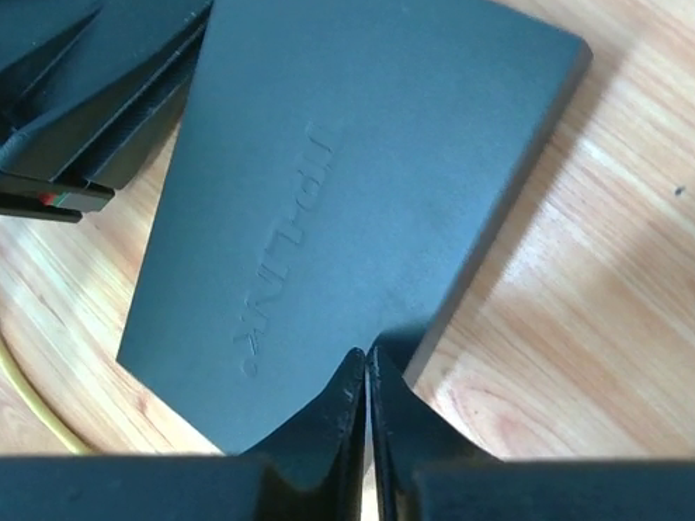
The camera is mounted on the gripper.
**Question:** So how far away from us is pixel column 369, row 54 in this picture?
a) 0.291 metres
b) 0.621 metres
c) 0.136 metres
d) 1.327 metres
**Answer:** c

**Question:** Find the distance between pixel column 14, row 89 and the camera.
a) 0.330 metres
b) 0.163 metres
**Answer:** b

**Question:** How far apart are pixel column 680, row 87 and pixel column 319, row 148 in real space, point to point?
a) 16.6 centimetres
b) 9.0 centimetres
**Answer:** b

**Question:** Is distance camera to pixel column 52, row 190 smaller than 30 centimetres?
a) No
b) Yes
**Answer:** b

